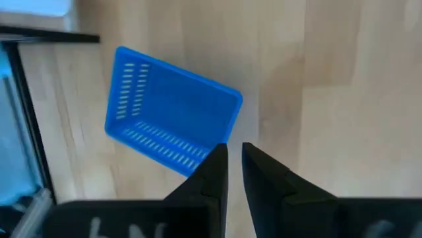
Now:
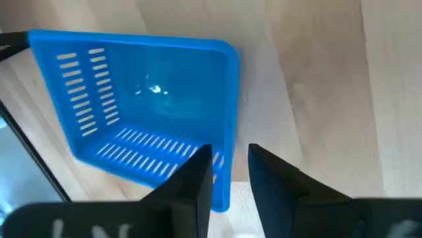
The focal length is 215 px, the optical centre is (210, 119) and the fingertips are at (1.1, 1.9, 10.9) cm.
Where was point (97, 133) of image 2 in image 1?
[124, 119]
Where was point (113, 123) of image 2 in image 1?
[135, 115]
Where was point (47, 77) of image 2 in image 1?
[114, 75]
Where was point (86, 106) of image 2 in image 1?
[125, 98]
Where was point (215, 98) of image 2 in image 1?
[213, 119]
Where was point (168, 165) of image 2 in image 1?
[174, 152]
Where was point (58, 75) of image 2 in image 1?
[120, 75]
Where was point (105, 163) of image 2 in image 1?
[129, 140]
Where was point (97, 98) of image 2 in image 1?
[133, 96]
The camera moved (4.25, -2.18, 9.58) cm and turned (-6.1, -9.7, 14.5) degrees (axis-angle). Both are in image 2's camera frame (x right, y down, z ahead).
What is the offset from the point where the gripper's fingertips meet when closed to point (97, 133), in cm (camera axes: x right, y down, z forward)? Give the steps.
Same point in image 1: (124, 119)
Lens distortion: small
Corrected for the turn = (124, 119) rotated by (6.1, 9.7, -14.5) degrees = (163, 113)
Parallax in x = 163 - 97 = 66 px
Pixels from centre = 163 - 210 = -47 px
Depth = (focal length * move right - pixels from centre * move ahead) / parallax = (215 * 4.25 - (-47) * 9.58) / 66 = (913.75 - (-450.26)) / 66 = 1364.01 / 66 = 20.7 cm
Right of the camera = (x - centre x) * depth / focal length = (97 - 210) * 20.7 / 215 = -10.9 cm
Down from the camera = (y - centre y) * depth / focal length = (133 - 119) * 20.7 / 215 = 1.3 cm
From the fingertips = (right, down, depth) - fingertips = (-10.9, 1.3, 20.7) - (1.1, 1.9, 10.9) = (-12.0, -0.6, 9.8) cm
Would the fingertips close on that exact spot? no
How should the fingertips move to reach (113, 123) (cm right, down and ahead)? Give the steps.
Same point in image 1: (135, 115)
Lens distortion: small
Corrected for the turn = (135, 115) rotated by (6.1, 9.7, -14.5) degrees = (172, 107)
Parallax in x = 172 - 113 = 59 px
Pixels from centre = 172 - 210 = -38 px
Depth = (focal length * move right - pixels from centre * move ahead) / parallax = (215 * 4.25 - (-38) * 9.58) / 59 = (913.75 - (-364.04)) / 59 = 1277.79 / 59 = 21.7 cm
Right of the camera = (x - centre x) * depth / focal length = (113 - 210) * 21.7 / 215 = -9.8 cm
Down from the camera = (y - centre y) * depth / focal length = (123 - 119) * 21.7 / 215 = 0.4 cm
From the fingertips = (right, down, depth) - fingertips = (-9.8, 0.4, 21.7) - (1.1, 1.9, 10.9) = (-10.9, -1.5, 10.8) cm
Would the fingertips close on that exact spot? no
